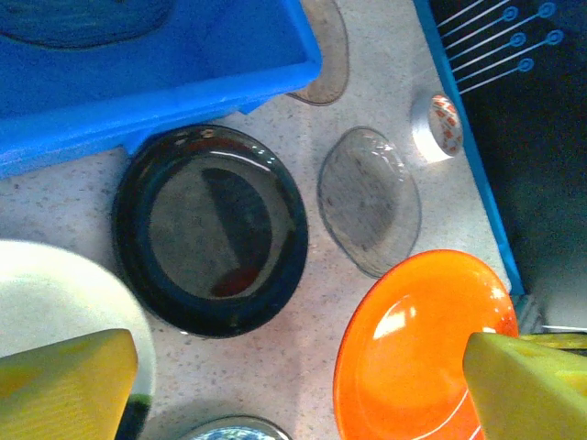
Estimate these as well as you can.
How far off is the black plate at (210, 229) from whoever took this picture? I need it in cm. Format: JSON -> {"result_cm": 25.9}
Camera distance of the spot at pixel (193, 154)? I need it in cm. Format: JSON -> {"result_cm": 25.2}
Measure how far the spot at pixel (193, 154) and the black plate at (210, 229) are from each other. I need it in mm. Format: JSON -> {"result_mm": 55}
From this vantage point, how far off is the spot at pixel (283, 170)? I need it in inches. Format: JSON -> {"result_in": 11.4}
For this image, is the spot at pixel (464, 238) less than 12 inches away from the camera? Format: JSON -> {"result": false}
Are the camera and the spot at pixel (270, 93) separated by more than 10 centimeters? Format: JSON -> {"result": true}
